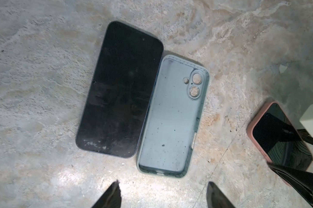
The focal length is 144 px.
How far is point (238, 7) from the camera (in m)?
0.229
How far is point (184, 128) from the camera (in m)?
0.205
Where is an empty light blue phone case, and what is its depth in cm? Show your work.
Location: (173, 117)
Endpoints: (158, 174), (187, 58)
Apparent size = √((187 − 158)² + (174 − 58)²) = 120 px
True size ≈ 15.5 cm
Depth = focal length × true size / apparent size = 144 × 15.5 / 120 = 18.6 cm
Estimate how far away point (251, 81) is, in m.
0.240
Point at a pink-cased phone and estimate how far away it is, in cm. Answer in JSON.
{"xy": [279, 134], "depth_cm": 24.9}
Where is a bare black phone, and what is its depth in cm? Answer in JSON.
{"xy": [119, 90], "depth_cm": 17.6}
